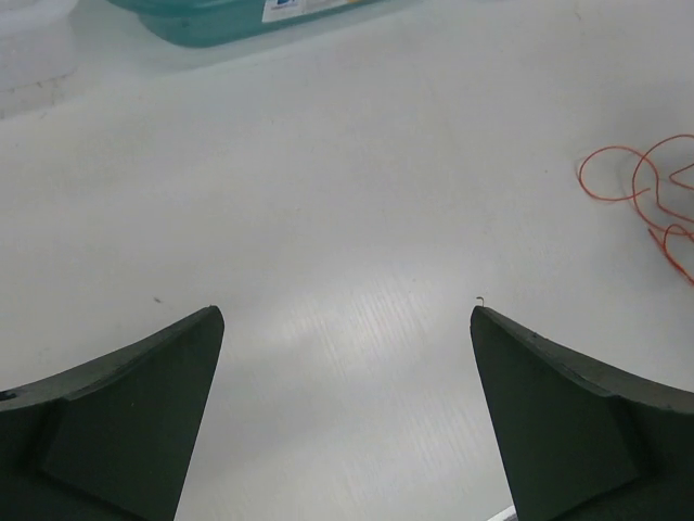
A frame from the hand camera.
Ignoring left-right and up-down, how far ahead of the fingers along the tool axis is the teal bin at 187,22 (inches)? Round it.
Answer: 11 in
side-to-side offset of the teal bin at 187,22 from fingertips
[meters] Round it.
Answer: 0.11 m to the left
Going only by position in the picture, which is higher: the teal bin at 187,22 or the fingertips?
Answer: the teal bin at 187,22
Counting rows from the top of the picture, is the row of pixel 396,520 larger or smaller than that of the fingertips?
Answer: larger
